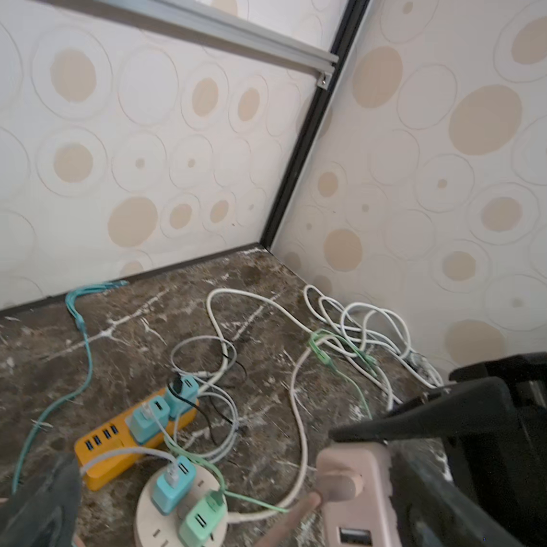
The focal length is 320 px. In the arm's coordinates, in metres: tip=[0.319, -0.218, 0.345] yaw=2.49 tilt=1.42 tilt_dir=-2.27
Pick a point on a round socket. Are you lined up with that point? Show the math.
Round socket: at (171, 542)
Where the gripper would land, going straight down: below the image
Offset right in the image: about 0.022 m
Offset up in the image: about 0.078 m
Image right, in the arm's axes = (cos(yaw), sin(yaw)) = (cos(2.49), sin(2.49)) = (-0.795, 0.606)
Image up, in the arm's axes = (-sin(yaw), cos(yaw)) = (-0.606, -0.795)
Move = offset right * image right + offset up * image up = 0.022 * (-0.795, 0.606) + 0.078 * (-0.606, -0.795) = (-0.065, -0.049) m
Target = tip + move = (0.319, -0.218) + (-0.065, -0.049) = (0.254, -0.267) m
Distance to move = sqrt((-0.065)^2 + (-0.049)^2) = 0.081 m
Lined up (within 0.02 m)? 0.081 >= 0.02, so no
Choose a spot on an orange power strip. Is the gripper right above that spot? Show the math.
Orange power strip: at (105, 444)
Where the gripper would land, going straight down: below the image
Offset right in the image: about -0.070 m
Offset up in the image: about 0.162 m
Image right, in the arm's axes = (cos(yaw), sin(yaw)) = (cos(2.49), sin(2.49)) = (-0.795, 0.606)
Image up, in the arm's axes = (-sin(yaw), cos(yaw)) = (-0.606, -0.795)
Move = offset right * image right + offset up * image up = -0.070 * (-0.795, 0.606) + 0.162 * (-0.606, -0.795) = (-0.043, -0.171) m
Target = tip + move = (0.319, -0.218) + (-0.043, -0.171) = (0.276, -0.389) m
Distance to move = sqrt((-0.043)^2 + (-0.171)^2) = 0.176 m
Lined up (within 0.02 m)? 0.176 >= 0.02, so no
